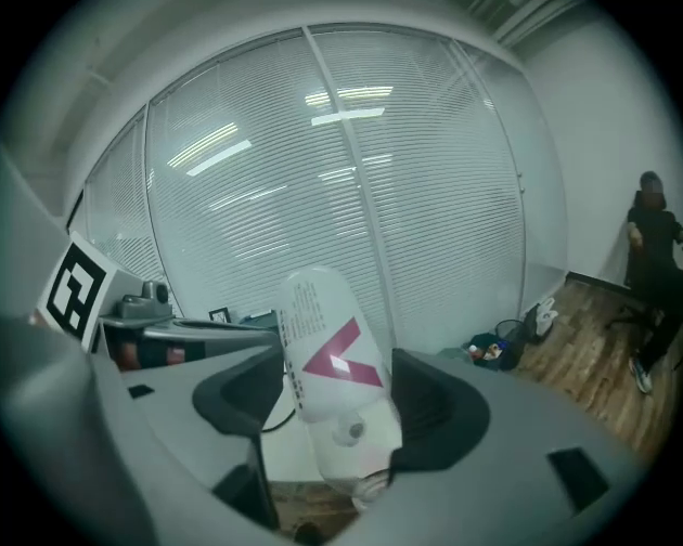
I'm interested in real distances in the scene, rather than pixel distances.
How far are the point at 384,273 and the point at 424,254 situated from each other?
218 mm

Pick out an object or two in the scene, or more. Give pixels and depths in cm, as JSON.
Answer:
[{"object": "bottle", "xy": [331, 376], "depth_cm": 7.7}]

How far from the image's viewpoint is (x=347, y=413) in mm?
67

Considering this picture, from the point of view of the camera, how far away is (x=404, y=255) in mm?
711

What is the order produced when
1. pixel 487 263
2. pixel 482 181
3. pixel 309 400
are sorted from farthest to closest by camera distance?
pixel 487 263
pixel 482 181
pixel 309 400

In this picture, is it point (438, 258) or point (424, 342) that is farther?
point (424, 342)

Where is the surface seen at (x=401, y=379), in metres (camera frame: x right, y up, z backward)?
(0.031, -0.055, -0.074)

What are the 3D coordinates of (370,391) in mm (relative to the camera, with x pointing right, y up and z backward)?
(15, -63, -76)

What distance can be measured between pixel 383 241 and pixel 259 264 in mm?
547

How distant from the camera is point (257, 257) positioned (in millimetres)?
673

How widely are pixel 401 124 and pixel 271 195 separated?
678 millimetres

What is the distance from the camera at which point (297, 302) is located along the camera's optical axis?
0.10 meters

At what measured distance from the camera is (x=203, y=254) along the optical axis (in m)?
0.64

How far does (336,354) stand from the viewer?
8.3 centimetres

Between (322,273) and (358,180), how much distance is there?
2.131ft

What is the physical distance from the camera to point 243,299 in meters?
0.70

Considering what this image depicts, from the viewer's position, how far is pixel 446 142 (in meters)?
0.61

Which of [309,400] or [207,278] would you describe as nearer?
[309,400]
